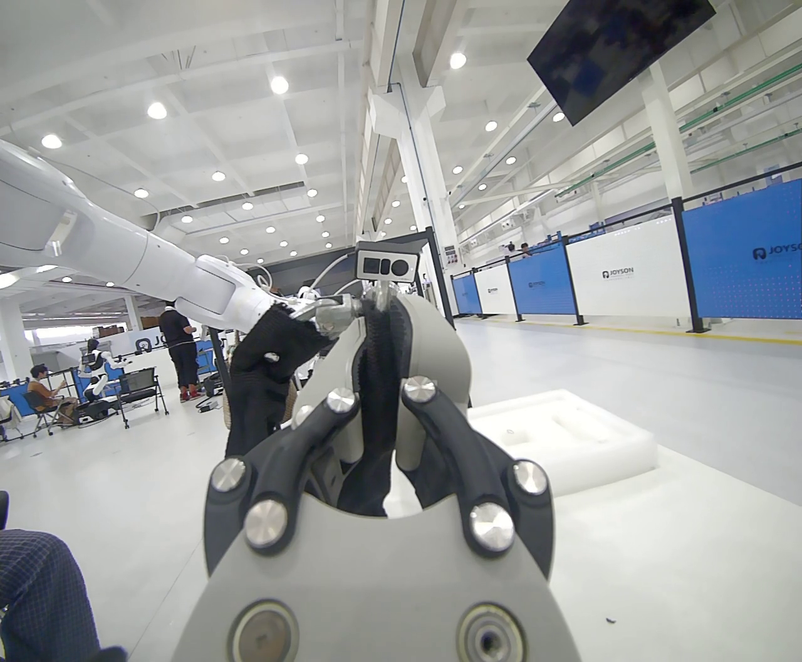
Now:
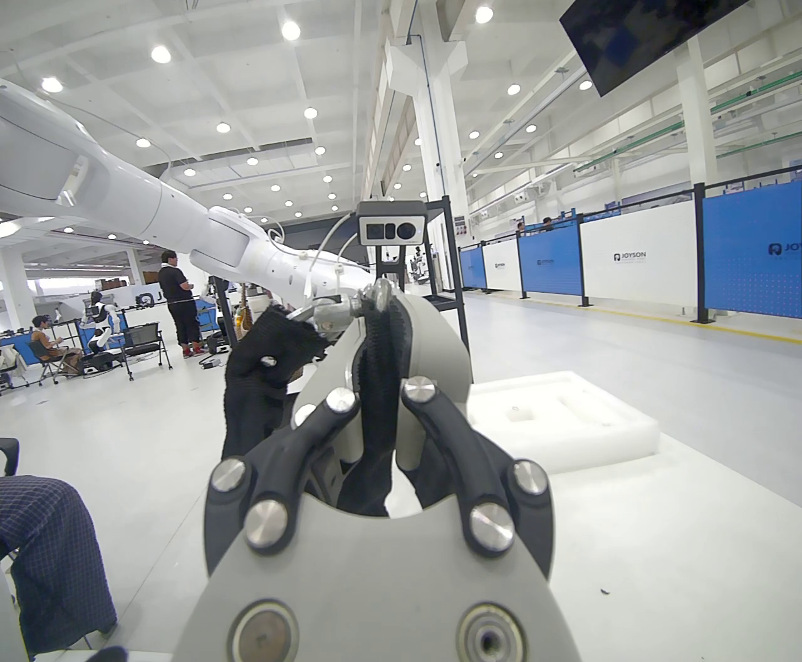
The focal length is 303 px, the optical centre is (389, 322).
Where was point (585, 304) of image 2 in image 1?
[580, 323]
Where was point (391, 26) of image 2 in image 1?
[372, 76]
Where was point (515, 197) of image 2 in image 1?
[502, 224]
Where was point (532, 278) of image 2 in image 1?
[526, 301]
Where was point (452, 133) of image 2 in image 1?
[435, 169]
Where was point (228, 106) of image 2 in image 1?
[222, 156]
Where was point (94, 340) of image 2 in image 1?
[90, 388]
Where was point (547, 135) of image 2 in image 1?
[526, 165]
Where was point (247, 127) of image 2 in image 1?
[242, 175]
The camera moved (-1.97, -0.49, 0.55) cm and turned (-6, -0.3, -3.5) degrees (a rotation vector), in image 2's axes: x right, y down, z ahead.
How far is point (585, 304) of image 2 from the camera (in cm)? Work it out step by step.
In image 1: (580, 323)
Lens distortion: small
With the camera's turn undone = (580, 323) rotated by (6, 0.3, 3.5) degrees = (583, 303)
Shift in x = 583 - 585 = -2 px, too small to triangulate
Depth ≈ 366.9 cm
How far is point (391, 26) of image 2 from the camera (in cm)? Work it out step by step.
In image 1: (372, 76)
Lens distortion: too large to triangulate
Depth ≈ 324.5 cm
